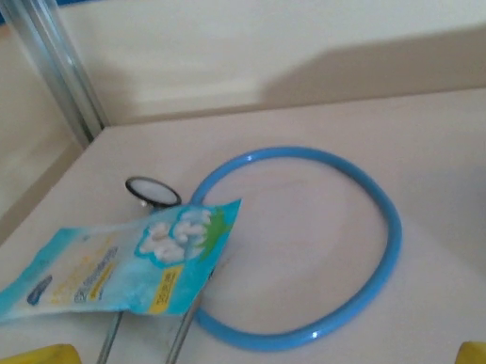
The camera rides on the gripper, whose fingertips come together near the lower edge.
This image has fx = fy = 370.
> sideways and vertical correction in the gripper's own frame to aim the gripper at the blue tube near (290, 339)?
Right by 14 millimeters, down by 67 millimeters.
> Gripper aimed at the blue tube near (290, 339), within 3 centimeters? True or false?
False.
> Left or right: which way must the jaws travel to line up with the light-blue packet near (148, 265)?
Left.
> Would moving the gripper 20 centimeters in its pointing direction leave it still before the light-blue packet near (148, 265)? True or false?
False.
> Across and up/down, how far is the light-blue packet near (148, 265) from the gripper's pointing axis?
Left by 67 millimeters, down by 42 millimeters.
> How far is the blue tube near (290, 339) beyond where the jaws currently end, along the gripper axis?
~81 millimeters.
